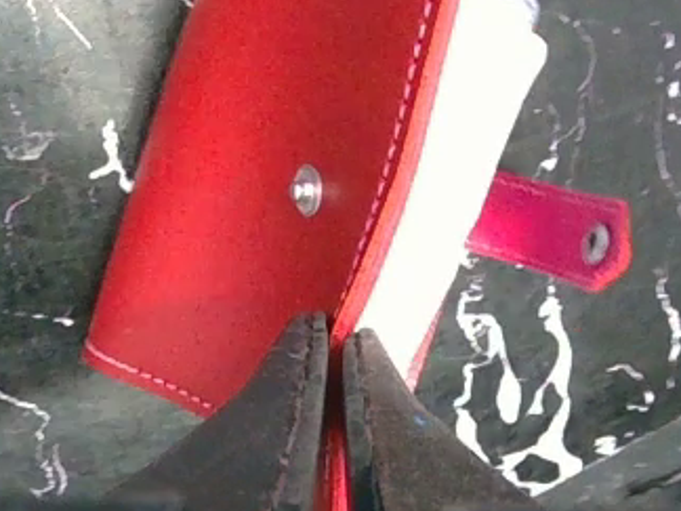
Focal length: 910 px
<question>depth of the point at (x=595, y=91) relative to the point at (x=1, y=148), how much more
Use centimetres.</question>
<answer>5.7</answer>
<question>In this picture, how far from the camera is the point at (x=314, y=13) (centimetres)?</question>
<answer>15.0</answer>
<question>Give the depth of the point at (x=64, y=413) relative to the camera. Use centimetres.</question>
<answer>20.1</answer>
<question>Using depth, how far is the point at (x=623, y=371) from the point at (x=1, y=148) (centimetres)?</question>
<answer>18.4</answer>
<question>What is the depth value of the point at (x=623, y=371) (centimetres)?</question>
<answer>27.0</answer>
